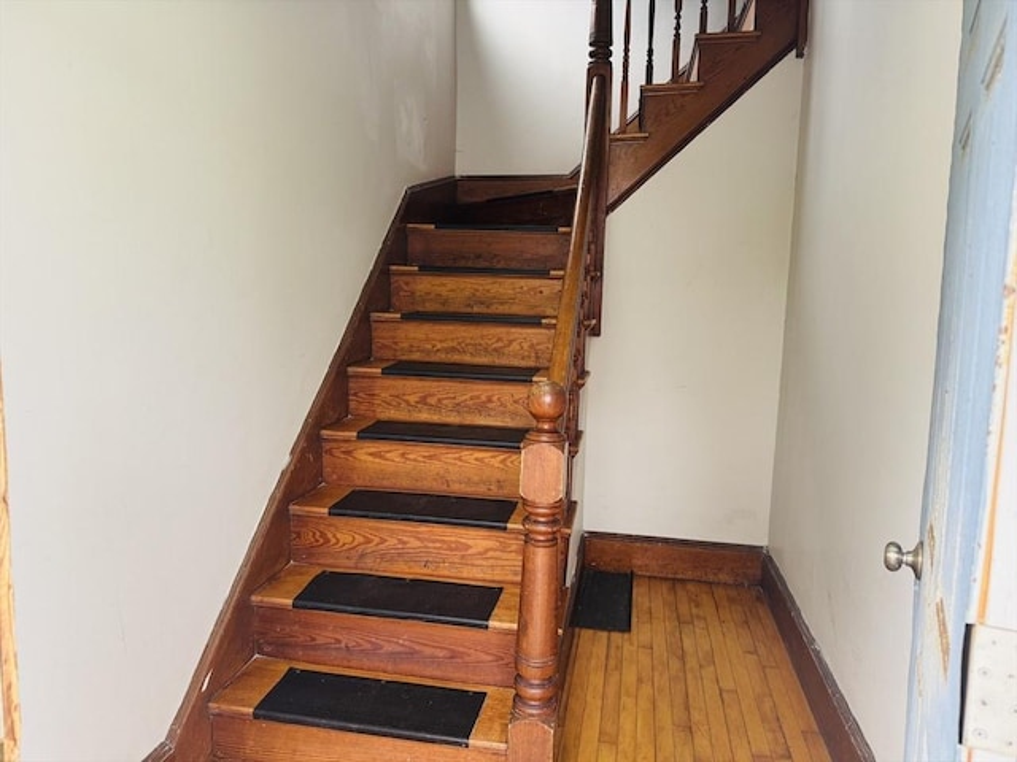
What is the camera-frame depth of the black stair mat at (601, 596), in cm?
299.6
